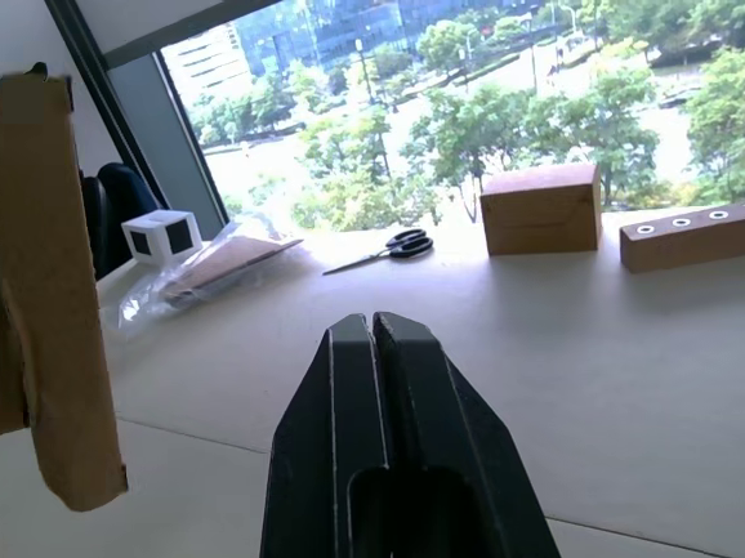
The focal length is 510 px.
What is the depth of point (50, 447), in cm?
10.2
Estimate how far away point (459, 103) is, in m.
1.140
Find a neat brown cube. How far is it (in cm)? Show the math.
Pixel: (540, 209)
Edge pixels: (483, 212), (600, 206)
Size in pixels = sqrt((600 - 483)**2 + (212 - 206)**2) = 117 px
Physical size ~ 9.6 cm
Distance from the camera = focal length * physical size / size in pixels = 510 * 9.6 / 117 = 41.8 cm
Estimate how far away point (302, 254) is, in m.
0.641
